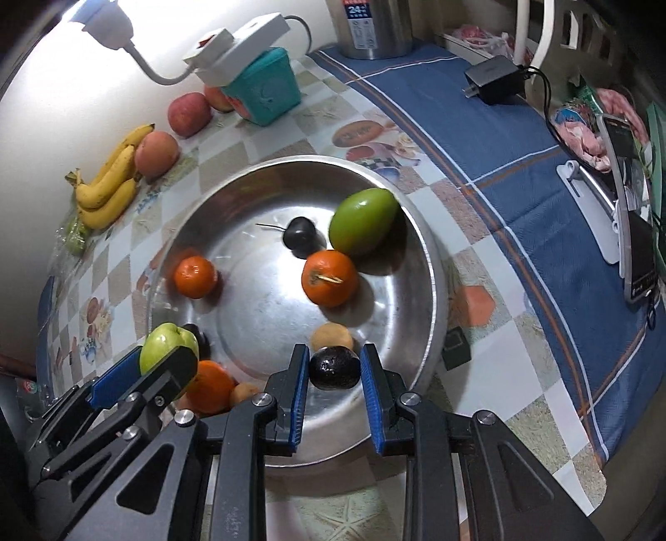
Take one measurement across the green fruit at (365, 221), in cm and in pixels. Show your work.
Actual size: about 3.5 cm
Edge pixels: (339, 206), (386, 234)
Size in pixels = sqrt((386 - 339)^2 + (234 - 206)^2) = 55 px
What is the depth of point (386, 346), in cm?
16.1
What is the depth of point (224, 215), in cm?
21.4
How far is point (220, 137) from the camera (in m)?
0.29
